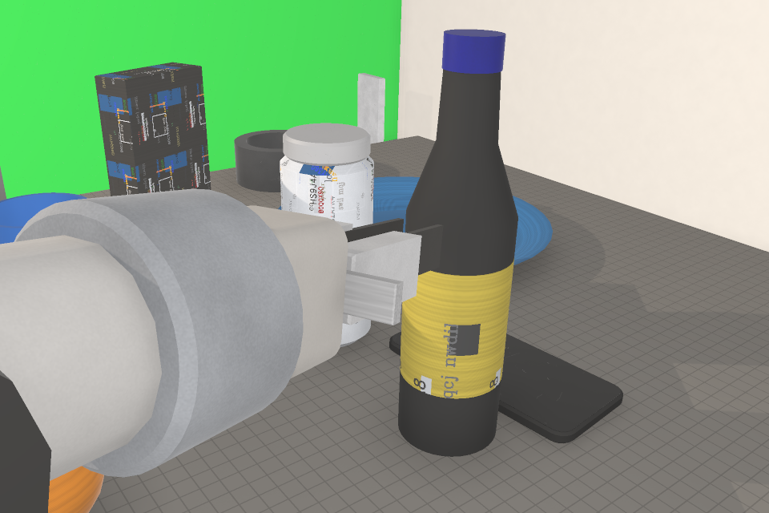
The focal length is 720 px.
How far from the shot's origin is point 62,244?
17.1 cm

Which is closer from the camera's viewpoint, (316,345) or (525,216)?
(316,345)

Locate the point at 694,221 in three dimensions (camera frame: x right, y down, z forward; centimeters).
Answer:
(129.1, -14.5, 301.9)

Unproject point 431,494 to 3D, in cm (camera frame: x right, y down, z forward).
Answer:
(2.5, 12.7, 38.8)

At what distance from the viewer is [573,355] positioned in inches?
20.55

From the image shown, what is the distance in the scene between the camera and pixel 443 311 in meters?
0.380

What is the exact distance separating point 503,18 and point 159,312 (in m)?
3.585

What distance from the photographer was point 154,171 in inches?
25.53

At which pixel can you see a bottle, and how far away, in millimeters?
[471, 260], 367 millimeters

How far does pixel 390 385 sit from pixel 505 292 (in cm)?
13.0

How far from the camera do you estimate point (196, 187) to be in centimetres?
70.1

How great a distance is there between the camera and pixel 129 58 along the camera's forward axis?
3.113 meters

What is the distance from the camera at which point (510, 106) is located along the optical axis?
360.1 centimetres

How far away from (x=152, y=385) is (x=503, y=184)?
0.785 ft

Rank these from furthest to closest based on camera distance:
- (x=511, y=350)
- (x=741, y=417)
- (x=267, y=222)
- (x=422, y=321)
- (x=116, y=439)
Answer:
(x=511, y=350)
(x=741, y=417)
(x=422, y=321)
(x=267, y=222)
(x=116, y=439)

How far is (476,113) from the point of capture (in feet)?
1.154

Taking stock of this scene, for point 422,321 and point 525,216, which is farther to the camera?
point 525,216

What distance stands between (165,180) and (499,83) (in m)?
0.401
